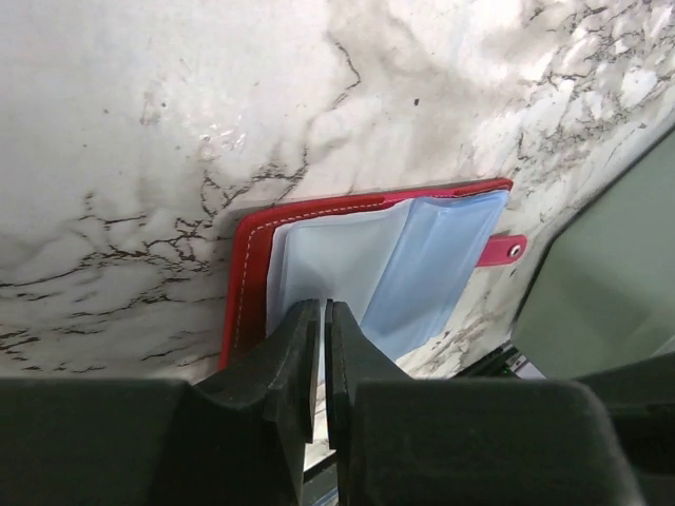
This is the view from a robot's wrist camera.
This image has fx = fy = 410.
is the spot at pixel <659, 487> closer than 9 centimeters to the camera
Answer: No
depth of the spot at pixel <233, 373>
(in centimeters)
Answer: Around 8.1 centimeters
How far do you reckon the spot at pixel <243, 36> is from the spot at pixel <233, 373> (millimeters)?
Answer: Around 67 millimeters
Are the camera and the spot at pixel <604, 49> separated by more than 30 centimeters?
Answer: No
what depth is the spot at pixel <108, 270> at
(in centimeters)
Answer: Around 9.4 centimeters
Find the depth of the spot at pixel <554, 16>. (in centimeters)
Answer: Around 15.4 centimeters
